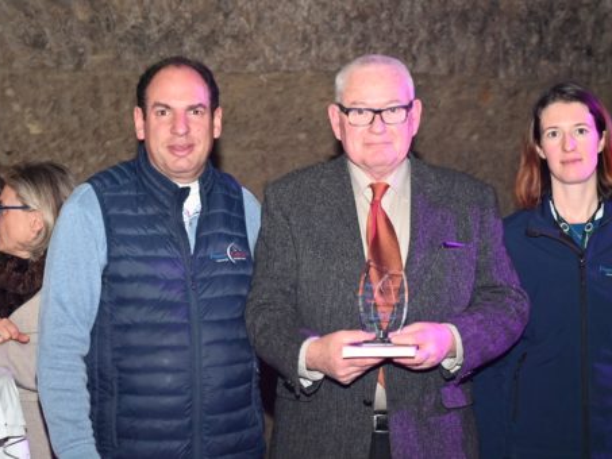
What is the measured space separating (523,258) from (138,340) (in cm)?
125

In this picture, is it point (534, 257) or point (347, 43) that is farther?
point (347, 43)

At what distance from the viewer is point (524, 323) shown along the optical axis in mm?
2897

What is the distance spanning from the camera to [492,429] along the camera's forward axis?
315 centimetres

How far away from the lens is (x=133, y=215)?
291 centimetres

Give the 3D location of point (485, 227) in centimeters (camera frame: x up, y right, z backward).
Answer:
(1, 51, -289)

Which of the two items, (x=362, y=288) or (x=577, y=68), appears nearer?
(x=362, y=288)

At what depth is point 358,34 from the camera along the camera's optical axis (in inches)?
205

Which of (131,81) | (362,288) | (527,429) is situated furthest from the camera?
(131,81)

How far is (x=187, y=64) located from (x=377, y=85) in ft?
1.98

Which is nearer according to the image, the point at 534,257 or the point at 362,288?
the point at 362,288

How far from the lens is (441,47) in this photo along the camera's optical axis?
5.35 m

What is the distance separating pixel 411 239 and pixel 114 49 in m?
2.67

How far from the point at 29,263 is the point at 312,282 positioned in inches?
59.8

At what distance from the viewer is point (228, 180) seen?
3.18 metres

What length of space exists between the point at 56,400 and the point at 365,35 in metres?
3.00

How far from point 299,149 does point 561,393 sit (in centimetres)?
243

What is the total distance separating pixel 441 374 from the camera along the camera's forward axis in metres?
2.76

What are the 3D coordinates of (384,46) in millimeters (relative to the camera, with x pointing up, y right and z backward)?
(941, 403, -5254)

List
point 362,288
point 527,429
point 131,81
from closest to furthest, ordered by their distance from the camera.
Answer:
point 362,288 < point 527,429 < point 131,81

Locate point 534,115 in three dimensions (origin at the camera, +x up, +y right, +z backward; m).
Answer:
(0.38, 0.76, -3.42)

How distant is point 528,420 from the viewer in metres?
3.14

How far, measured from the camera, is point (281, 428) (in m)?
2.83
